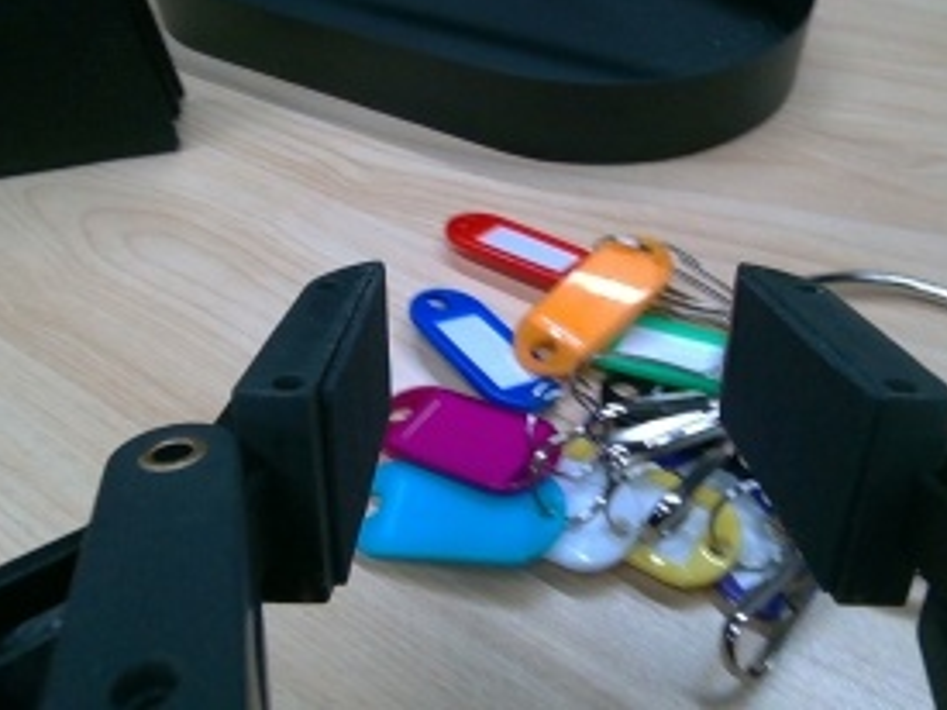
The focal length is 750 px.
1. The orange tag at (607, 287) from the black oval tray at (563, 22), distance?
approx. 17.1 centimetres
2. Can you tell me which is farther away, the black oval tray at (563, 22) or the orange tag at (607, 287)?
the black oval tray
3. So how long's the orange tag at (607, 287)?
approx. 4.6 centimetres
